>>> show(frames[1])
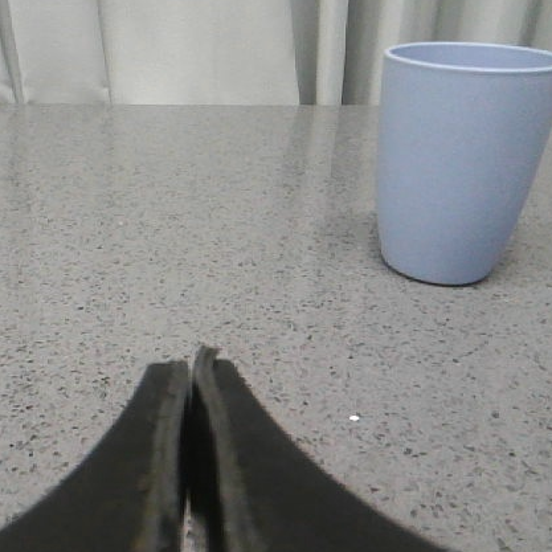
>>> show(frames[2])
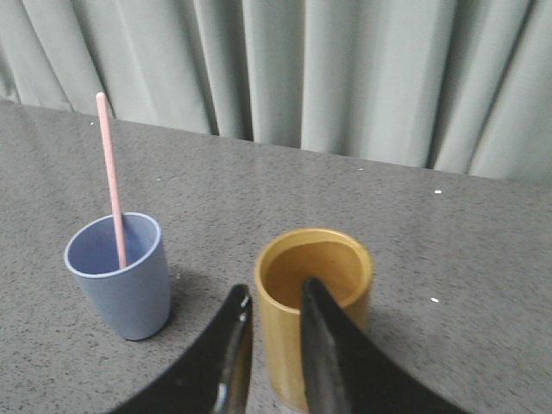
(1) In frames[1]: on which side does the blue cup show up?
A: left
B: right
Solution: B
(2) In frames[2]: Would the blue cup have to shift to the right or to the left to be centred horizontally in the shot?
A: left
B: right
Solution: B
